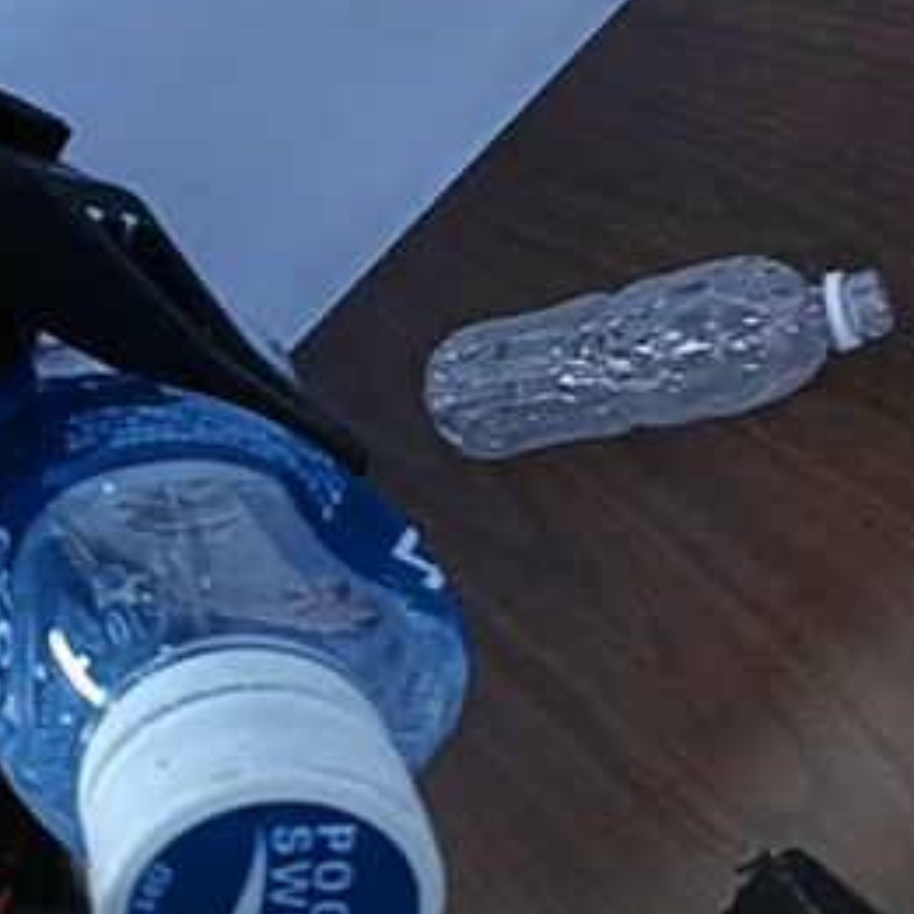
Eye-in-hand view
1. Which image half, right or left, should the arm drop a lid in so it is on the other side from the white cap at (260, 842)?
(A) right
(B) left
A
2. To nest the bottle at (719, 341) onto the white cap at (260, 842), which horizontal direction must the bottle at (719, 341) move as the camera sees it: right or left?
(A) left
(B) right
A
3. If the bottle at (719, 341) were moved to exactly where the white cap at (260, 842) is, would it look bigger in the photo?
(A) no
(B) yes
B
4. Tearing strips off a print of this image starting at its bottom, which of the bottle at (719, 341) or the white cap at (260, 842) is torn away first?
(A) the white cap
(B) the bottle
A
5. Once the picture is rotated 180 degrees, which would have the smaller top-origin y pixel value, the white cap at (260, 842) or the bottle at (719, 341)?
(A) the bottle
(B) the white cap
B
